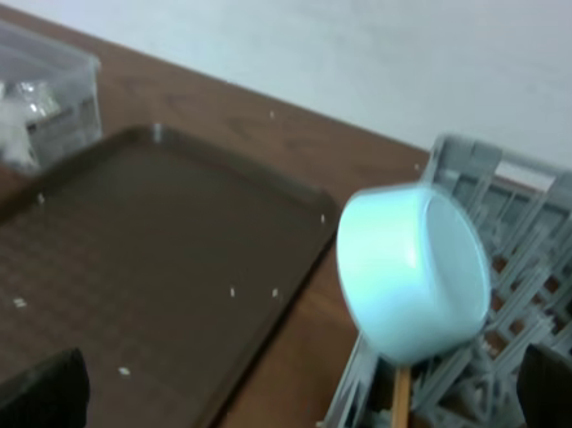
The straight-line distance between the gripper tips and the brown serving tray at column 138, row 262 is 33.8cm.
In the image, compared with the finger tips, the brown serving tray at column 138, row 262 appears higher.
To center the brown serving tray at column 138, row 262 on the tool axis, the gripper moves 15.9cm left and 12.0cm down.
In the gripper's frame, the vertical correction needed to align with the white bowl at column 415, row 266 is 4.2cm down.
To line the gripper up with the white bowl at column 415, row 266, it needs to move 5.9cm right.
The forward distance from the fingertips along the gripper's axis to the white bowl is 12.8cm.
